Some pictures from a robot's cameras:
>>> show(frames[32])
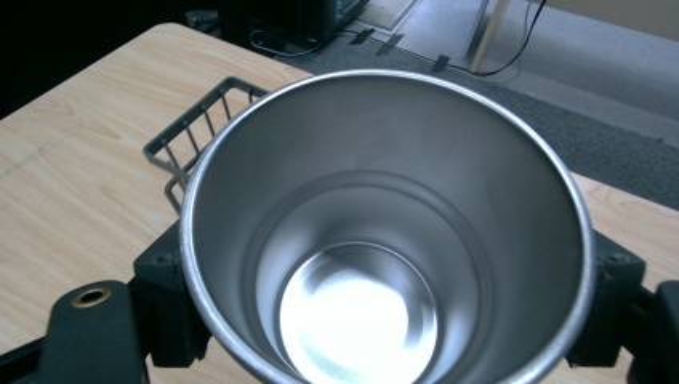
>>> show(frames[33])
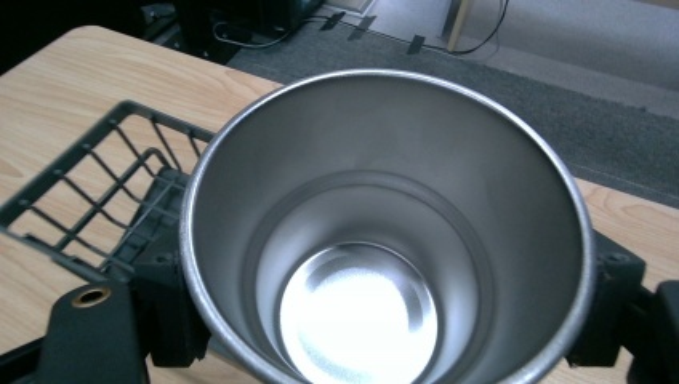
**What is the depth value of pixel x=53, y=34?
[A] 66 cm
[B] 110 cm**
B

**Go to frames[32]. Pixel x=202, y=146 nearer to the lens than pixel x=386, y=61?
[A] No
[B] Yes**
B

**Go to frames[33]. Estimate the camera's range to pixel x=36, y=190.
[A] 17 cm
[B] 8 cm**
A

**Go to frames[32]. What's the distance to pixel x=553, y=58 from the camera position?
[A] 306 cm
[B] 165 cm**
B

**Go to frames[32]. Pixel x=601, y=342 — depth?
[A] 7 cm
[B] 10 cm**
A

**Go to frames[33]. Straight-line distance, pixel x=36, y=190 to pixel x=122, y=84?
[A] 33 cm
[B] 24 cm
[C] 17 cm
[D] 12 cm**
B

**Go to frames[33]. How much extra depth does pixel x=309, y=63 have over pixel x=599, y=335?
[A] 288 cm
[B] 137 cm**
B

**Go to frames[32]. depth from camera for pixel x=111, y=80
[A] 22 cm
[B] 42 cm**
B

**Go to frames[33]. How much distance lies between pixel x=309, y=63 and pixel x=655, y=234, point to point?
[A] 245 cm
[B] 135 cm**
B

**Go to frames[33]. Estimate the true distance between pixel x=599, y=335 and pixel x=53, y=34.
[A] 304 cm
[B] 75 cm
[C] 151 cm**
C

